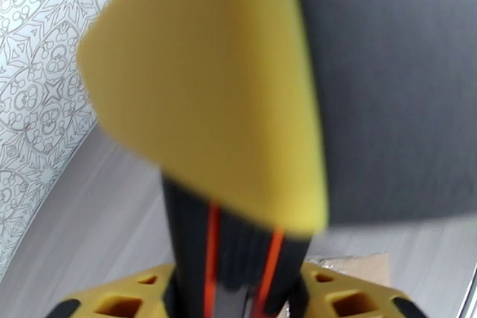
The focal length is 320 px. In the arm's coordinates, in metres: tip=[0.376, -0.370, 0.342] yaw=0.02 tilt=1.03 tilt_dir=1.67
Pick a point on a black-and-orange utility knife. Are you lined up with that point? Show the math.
Black-and-orange utility knife: at (237, 256)
Going straight down, the gripper lands at: (236, 280)
Error right in the picture ≈ 0.003 m
Error up in the picture ≈ 0.004 m
Picture right, in the arm's axes = (cos(yaw), sin(yaw)) = (cos(0.02), sin(0.02)) = (1.000, 0.020)
Picture up, in the arm's axes = (-sin(yaw), cos(yaw)) = (-0.020, 1.000)
Move = error right × picture right + error up × picture up = 0.003 × (1.000, 0.020) + 0.004 × (-0.020, 1.000) = (0.003, 0.004) m
Goal = tip + move = (0.376, -0.370) + (0.003, 0.004) = (0.379, -0.366) m
Length of the move = √(0.003² + 0.004²) = 0.005 m
Lined up (within 0.02 m)? 0.005 < 0.02, so yes
